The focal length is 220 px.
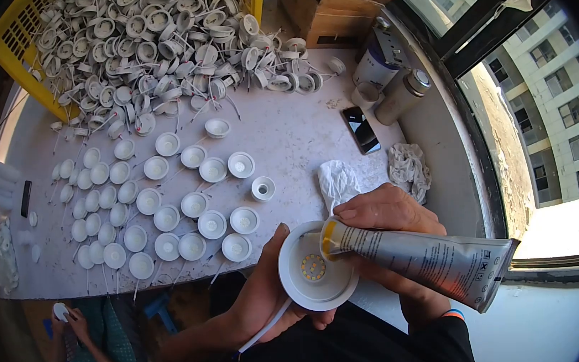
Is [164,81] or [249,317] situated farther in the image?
[164,81]

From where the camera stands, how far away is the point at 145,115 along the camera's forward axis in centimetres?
53.0

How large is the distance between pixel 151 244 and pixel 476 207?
3.068ft

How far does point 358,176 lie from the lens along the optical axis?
63.4 centimetres

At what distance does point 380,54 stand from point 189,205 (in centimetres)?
69.8

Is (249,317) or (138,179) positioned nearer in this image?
(249,317)

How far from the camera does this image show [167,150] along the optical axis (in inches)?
21.50

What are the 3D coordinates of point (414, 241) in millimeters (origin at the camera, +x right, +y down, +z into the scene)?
(73, 34, 109)

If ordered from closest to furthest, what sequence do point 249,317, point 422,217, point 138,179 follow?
1. point 422,217
2. point 249,317
3. point 138,179

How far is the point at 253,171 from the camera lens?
574 millimetres

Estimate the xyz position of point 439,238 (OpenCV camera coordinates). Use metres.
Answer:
(0.090, 0.032, 0.104)

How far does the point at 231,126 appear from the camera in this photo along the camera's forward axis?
61.1 centimetres

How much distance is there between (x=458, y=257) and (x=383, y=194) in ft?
0.235

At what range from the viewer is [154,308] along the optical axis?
0.907 metres

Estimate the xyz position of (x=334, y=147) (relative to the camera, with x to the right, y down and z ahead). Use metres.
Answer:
(0.135, -0.102, 0.646)

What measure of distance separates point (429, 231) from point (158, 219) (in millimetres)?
566

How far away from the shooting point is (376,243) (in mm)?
116

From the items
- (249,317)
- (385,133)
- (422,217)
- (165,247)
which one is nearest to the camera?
(422,217)

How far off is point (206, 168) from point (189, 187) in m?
0.076

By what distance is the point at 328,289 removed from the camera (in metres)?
0.160

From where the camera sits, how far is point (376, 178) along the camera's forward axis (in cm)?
64.2

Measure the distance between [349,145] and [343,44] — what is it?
17.73 inches
